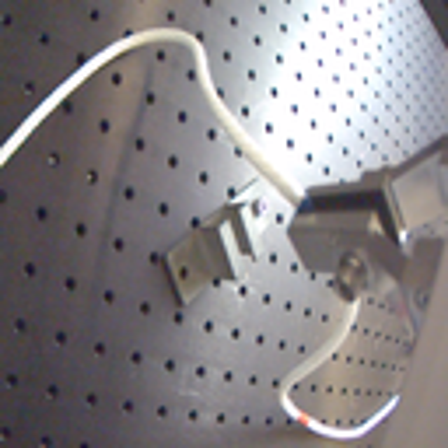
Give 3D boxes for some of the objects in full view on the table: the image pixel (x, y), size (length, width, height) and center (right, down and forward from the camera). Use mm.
1. metal bracket: [222, 246], [89, 41, 28], [7, 12, 254] mm

